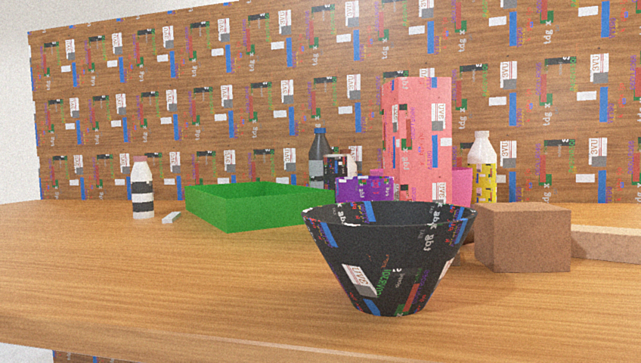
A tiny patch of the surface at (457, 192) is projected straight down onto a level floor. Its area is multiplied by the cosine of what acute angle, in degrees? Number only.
86
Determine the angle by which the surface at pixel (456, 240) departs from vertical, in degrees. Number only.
27
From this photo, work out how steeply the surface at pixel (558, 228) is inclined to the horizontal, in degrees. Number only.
90
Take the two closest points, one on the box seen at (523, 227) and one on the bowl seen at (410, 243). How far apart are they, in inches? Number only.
3.0
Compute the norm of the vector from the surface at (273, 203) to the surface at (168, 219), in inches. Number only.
10.0
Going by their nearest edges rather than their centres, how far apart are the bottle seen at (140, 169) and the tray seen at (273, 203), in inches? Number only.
3.4
